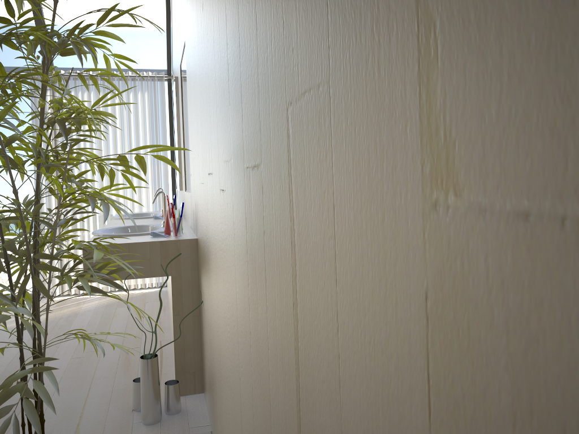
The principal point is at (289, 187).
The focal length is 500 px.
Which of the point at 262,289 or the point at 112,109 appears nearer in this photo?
the point at 262,289

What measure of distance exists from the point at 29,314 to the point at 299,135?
3.28 ft

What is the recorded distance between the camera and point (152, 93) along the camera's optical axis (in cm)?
484

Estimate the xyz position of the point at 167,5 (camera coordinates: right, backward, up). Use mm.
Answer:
(-1082, -4423, 1606)

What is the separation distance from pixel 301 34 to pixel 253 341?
0.67 metres

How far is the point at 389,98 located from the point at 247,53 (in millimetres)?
628

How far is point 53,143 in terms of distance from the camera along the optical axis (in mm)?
4618

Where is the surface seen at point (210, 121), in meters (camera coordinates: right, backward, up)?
(-0.27, -1.68, 0.22)

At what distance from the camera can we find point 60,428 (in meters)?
2.18

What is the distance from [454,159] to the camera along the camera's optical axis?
1.00 ft

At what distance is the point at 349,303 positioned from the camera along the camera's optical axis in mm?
490

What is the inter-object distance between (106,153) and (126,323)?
1722 mm

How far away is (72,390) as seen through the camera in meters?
2.58

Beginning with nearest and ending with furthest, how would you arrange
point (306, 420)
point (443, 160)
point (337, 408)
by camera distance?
point (443, 160) → point (337, 408) → point (306, 420)

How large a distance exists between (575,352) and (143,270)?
236 cm

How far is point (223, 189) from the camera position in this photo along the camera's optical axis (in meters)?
1.40

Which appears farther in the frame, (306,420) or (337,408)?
(306,420)

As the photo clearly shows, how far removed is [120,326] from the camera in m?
3.69

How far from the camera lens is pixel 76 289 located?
469 centimetres

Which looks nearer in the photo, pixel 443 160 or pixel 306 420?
pixel 443 160

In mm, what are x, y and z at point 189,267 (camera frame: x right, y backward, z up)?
(-494, -2465, -394)

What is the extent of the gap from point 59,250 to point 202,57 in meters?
0.90

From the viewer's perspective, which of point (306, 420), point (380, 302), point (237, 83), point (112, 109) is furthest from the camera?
point (112, 109)
